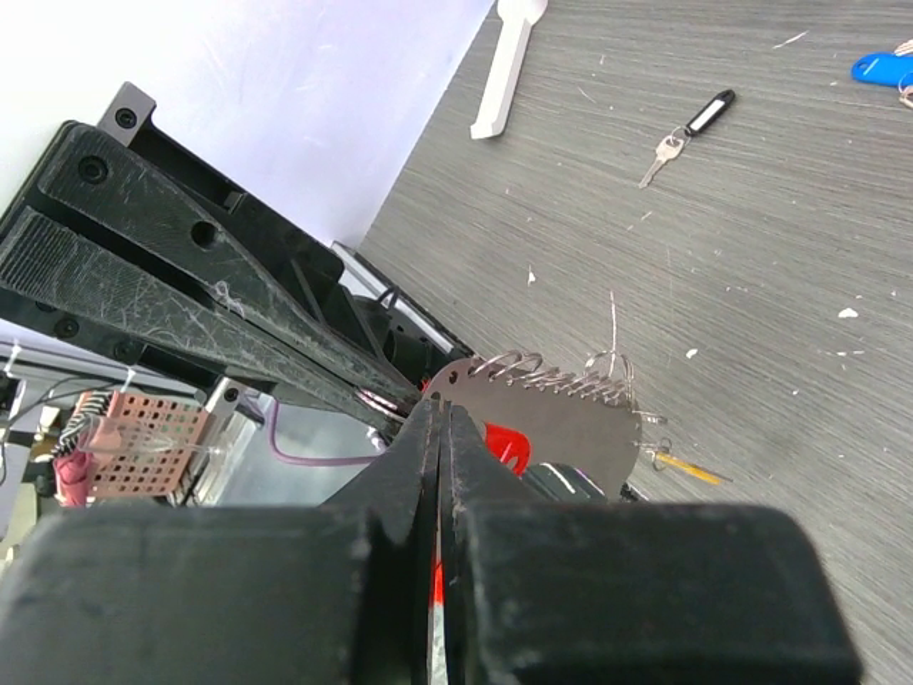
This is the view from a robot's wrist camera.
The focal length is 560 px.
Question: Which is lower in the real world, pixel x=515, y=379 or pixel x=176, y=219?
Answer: Pixel x=515, y=379

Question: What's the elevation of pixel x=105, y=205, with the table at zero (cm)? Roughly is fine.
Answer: 41 cm

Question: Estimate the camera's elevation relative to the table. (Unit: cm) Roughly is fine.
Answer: 44 cm

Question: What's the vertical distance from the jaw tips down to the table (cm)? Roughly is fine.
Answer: 33 cm

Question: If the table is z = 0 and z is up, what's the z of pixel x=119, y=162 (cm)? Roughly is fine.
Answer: 41 cm

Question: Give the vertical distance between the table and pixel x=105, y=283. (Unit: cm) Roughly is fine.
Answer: 40 cm

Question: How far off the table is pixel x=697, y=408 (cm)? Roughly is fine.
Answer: 0 cm

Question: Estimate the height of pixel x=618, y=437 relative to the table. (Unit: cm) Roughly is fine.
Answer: 24 cm

